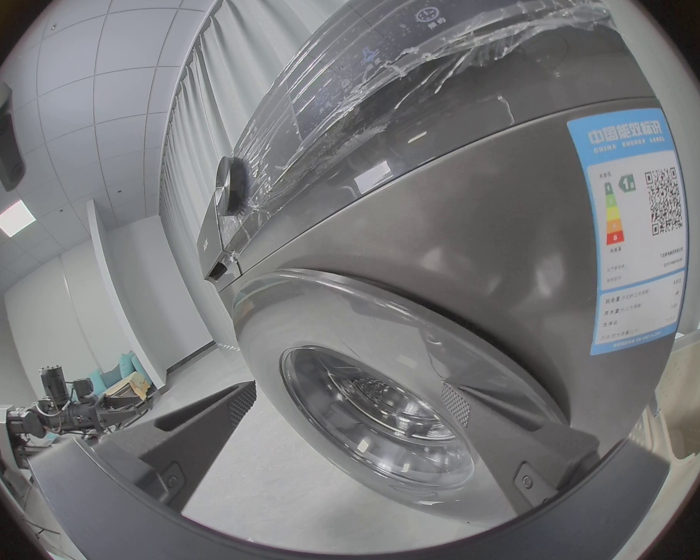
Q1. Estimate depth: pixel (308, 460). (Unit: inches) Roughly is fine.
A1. 24

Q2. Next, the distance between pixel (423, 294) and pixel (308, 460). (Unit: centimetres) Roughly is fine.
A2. 90

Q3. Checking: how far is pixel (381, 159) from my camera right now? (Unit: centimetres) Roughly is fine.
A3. 8

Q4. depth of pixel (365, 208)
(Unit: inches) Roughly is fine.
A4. 4

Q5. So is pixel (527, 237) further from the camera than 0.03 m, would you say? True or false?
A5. True

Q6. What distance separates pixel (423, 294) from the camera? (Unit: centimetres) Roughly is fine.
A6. 10

